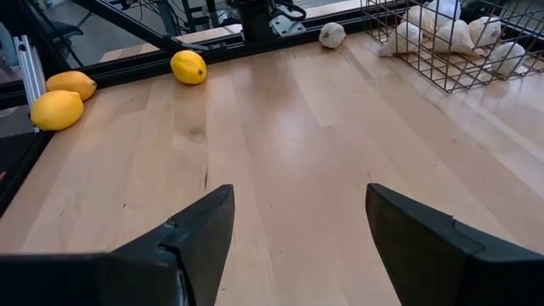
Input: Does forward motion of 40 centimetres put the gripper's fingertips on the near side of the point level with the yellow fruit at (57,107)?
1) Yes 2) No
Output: 2
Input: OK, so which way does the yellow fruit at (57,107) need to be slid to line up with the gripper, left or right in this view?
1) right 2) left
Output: 1
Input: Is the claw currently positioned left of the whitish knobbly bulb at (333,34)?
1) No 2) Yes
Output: 2
